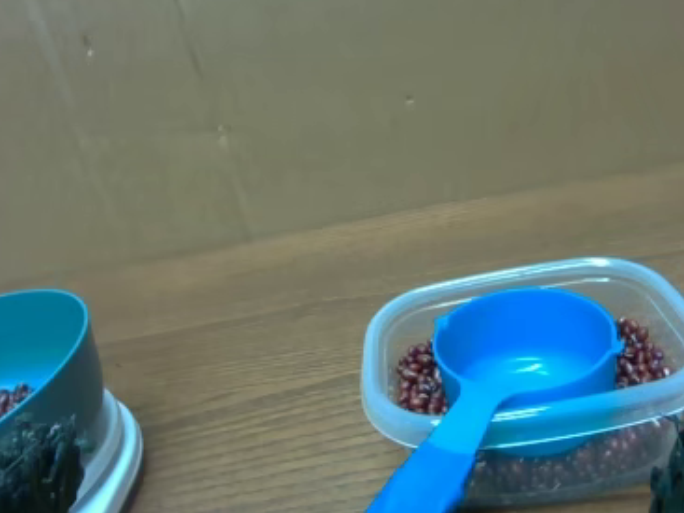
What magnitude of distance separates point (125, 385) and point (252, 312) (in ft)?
0.369

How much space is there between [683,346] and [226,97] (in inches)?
18.31

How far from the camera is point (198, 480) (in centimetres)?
36.1

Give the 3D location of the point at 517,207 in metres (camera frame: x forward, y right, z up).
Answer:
(0.578, 0.171, 0.047)

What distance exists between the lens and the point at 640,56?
54.4 centimetres

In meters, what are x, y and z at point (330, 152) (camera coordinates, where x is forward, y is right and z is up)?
(0.610, -0.010, 0.106)

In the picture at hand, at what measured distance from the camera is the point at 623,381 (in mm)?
293

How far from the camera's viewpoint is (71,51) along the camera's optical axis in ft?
1.917

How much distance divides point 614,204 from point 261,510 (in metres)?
0.401

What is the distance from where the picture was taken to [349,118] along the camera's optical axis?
59.3 centimetres

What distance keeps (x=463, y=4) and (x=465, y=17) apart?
0.012 meters

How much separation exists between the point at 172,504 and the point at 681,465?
0.317 m

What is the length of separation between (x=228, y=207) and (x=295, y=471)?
0.355 metres

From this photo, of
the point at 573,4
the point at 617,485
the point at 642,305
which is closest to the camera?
the point at 617,485

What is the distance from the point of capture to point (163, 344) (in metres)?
0.510

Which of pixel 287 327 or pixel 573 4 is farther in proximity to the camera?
pixel 573 4

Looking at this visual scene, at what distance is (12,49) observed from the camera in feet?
1.925

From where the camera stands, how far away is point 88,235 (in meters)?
0.671

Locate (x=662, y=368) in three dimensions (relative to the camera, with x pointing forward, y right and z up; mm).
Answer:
(286, 156, -54)

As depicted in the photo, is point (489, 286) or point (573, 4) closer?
point (489, 286)

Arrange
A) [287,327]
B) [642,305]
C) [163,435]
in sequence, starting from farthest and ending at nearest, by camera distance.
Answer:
[287,327]
[163,435]
[642,305]

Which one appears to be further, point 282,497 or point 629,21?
point 629,21

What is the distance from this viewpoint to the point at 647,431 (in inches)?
10.23
